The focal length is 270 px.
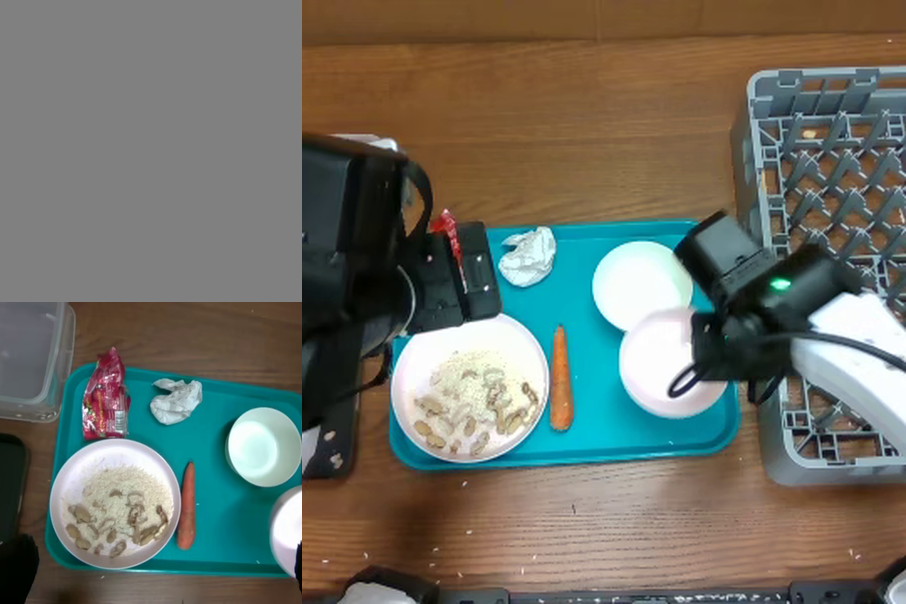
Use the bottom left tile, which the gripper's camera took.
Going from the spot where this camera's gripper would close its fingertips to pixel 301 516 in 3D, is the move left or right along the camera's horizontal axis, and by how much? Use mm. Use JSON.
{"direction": "right", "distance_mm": 187}

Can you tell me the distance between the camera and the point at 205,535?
422 mm

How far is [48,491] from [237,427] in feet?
0.967

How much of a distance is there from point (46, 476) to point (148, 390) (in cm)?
20.3

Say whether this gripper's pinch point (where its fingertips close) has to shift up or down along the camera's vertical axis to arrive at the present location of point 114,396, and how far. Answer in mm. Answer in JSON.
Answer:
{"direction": "up", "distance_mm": 117}

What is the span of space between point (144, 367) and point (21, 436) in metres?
0.215

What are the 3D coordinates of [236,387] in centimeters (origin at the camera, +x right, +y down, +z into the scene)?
(13.9, -10.7, 43.7)

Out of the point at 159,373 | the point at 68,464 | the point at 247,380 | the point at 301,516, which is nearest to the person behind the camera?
the point at 301,516

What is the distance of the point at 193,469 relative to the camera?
1.365ft

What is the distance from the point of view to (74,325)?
429 mm

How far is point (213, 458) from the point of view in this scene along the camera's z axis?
43.4 cm

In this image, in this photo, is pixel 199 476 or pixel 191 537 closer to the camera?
pixel 191 537

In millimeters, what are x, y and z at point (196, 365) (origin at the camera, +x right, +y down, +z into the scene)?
(76, -144, 449)

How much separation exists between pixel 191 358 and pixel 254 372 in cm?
11.3

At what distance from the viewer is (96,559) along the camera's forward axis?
1.290ft

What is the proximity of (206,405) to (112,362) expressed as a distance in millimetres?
162

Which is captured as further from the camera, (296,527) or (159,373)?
(159,373)

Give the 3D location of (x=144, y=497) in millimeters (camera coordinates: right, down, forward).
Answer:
(-9, 67, 407)

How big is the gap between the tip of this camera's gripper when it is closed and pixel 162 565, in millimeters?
338

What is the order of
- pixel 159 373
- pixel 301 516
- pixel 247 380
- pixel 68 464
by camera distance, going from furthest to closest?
pixel 247 380, pixel 159 373, pixel 68 464, pixel 301 516

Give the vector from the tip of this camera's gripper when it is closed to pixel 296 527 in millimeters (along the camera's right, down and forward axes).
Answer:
(181, 62, 241)

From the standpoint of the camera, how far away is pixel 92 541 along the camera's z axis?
0.401 metres

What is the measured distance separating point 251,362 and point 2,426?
16.11 inches

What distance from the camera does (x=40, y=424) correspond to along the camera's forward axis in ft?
1.363

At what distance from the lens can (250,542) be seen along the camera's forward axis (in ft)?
1.404

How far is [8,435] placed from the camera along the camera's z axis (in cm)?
38.6

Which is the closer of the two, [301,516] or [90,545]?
[301,516]
